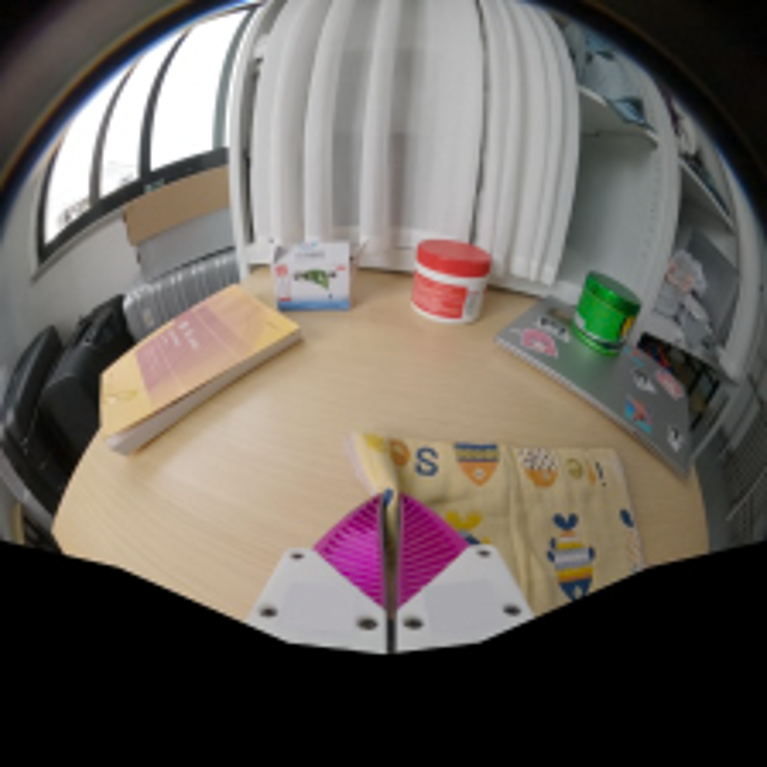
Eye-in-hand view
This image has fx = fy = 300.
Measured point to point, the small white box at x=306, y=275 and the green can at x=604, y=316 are 0.385 m apart.
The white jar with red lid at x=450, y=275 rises 0.088 m from the table.
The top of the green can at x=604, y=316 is 0.101 m above the table.
